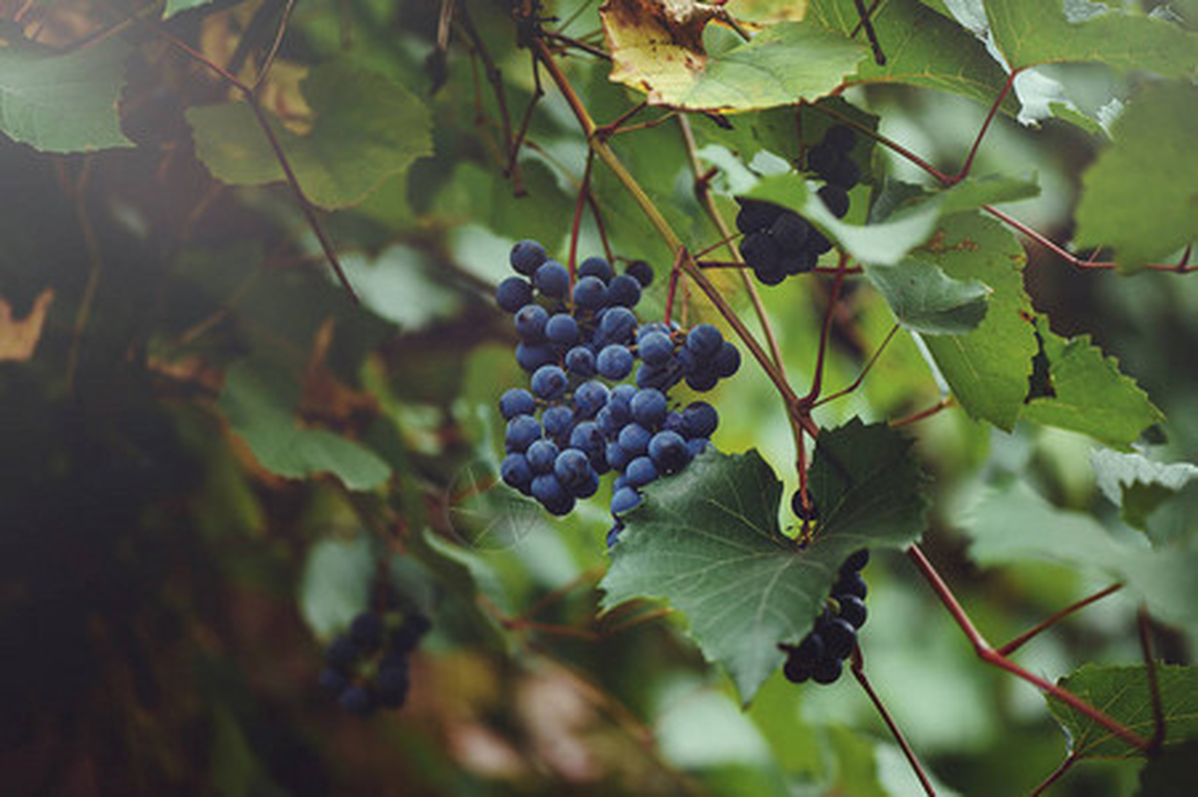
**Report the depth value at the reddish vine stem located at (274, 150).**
23.7 inches

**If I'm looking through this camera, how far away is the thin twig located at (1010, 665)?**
18.7 inches

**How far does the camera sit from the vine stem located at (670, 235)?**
21.4 inches

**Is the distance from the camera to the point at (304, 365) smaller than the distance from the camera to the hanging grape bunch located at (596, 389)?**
no

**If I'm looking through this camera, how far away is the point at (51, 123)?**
20.9 inches

